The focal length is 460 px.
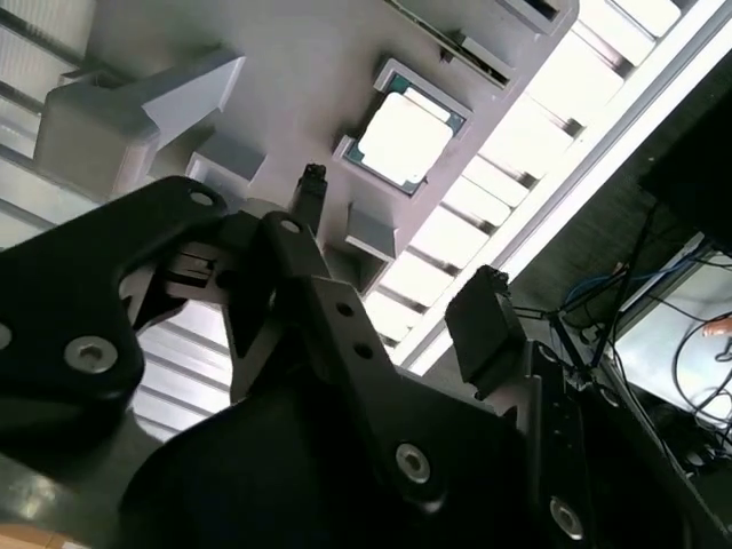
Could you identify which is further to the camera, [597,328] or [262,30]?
[597,328]

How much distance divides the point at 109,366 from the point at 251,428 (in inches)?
0.83

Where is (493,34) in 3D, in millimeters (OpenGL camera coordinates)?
(68, 126, -238)

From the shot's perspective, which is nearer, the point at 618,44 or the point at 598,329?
the point at 618,44

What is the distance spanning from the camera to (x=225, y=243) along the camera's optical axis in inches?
3.99

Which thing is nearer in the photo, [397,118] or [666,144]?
[397,118]

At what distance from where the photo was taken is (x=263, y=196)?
0.954ft

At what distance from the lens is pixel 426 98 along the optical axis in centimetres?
24.6

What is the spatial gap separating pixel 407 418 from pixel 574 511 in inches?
1.14

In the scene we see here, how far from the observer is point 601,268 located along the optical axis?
1306mm

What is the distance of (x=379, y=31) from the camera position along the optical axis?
23.9cm

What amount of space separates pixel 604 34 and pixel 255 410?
27.5 cm

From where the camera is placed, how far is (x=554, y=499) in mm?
69

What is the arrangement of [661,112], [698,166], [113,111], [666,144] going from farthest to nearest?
[666,144], [698,166], [661,112], [113,111]

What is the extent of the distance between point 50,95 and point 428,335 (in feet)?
0.950

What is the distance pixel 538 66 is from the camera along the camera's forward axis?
0.246 metres

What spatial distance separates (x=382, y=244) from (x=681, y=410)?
5.261 feet

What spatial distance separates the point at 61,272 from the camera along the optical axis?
6.9 cm

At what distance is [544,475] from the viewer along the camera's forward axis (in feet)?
0.238

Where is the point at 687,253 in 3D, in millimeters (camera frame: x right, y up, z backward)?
(714, 42, -989)

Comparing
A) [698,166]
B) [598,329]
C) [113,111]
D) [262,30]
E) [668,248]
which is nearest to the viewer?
[113,111]

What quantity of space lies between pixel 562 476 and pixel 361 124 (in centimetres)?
22.8

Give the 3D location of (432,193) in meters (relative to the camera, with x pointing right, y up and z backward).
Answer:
(0.044, 0.050, -0.288)
